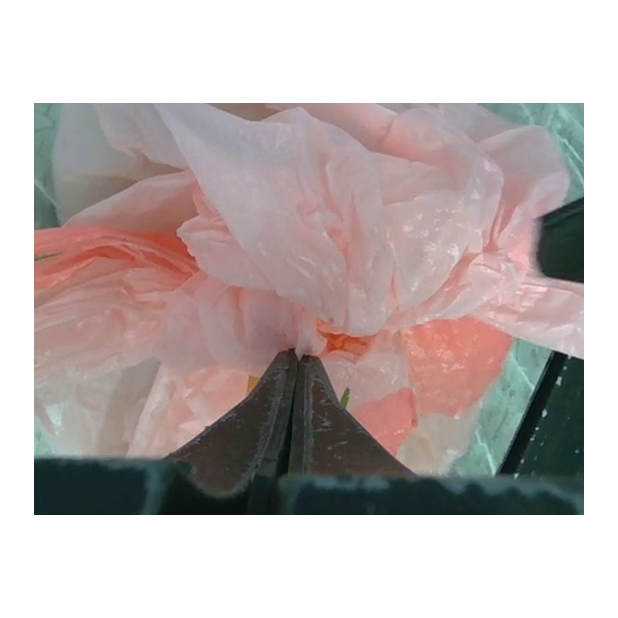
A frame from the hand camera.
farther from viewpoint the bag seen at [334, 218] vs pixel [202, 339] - Pixel [202, 339].
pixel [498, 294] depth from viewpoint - 16.1 cm.
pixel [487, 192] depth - 14.3 cm.
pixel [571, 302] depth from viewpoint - 16.7 cm.
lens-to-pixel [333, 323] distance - 13.9 cm.
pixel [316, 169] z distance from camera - 13.5 cm.
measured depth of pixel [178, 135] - 13.4 cm.
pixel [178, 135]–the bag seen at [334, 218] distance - 4.2 cm.
